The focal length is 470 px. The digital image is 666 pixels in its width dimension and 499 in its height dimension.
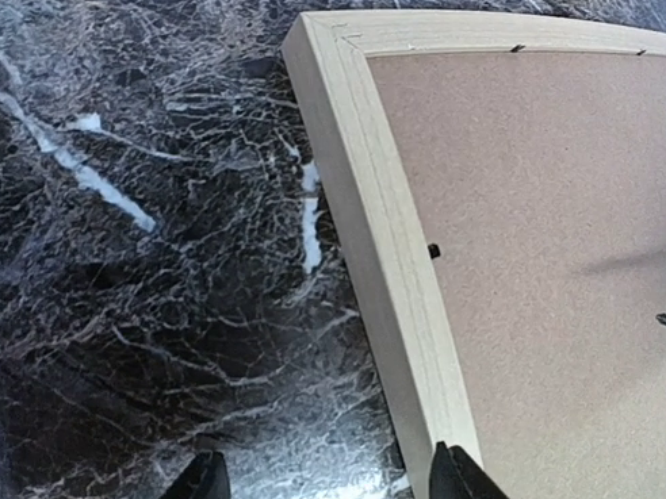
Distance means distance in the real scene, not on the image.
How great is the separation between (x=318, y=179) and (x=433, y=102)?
0.172 ft

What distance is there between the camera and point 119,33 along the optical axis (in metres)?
0.139

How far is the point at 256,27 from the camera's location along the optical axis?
0.159 metres

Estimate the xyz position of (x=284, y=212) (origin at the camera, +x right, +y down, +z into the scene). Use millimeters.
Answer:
(-16, -12, 156)

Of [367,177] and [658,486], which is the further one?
[658,486]

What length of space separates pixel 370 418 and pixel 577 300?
4.02 inches

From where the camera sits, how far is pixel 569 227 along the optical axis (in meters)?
0.185

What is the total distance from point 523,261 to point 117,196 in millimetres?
149

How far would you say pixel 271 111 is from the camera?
0.519 ft

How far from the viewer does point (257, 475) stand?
0.467 ft

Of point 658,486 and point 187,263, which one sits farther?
point 658,486

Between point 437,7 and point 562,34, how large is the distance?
0.216ft

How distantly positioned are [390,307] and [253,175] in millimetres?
63

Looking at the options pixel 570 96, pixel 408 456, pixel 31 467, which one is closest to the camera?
pixel 31 467

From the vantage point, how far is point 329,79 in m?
0.142

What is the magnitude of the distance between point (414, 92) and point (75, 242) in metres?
0.128

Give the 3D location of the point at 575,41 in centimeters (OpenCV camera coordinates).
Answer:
(12.6, -10.5, 20.0)

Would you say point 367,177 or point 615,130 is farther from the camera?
point 615,130

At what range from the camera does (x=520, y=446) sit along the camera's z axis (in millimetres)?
162

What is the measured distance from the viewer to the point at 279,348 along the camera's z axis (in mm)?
150

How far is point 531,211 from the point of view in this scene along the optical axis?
17.6cm

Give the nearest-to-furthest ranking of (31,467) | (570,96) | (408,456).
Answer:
(31,467) < (408,456) < (570,96)

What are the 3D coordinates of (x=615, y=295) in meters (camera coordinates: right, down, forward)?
(0.135, 0.023, 0.194)
